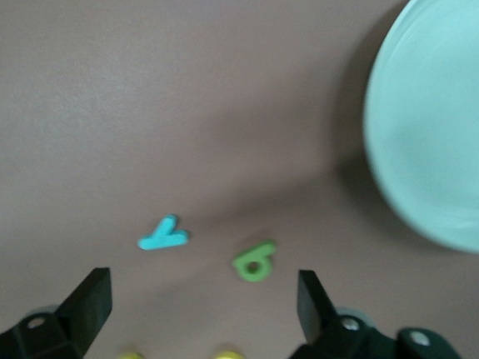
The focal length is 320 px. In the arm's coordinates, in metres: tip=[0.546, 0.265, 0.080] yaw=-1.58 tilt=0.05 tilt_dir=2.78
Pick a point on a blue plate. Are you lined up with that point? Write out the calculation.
Blue plate: at (429, 113)
Where the gripper would land: (215, 221)
Error right in the image ≈ 0.150 m
Error up in the image ≈ 0.080 m
Image right, in the arm's axes = (cos(yaw), sin(yaw)) = (cos(-1.58), sin(-1.58)) = (-0.009, -1.000)
Image up, in the arm's axes = (-sin(yaw), cos(yaw)) = (1.000, -0.009)
Move = error right * image right + error up * image up = 0.150 * (-0.009, -1.000) + 0.080 * (1.000, -0.009) = (0.079, -0.151) m
Target = tip + move = (0.546, 0.265) + (0.079, -0.151) = (0.625, 0.114) m
Length of the move = sqrt(0.079^2 + (-0.151)^2) = 0.170 m
Lined up (within 0.02 m)? 0.170 >= 0.02, so no
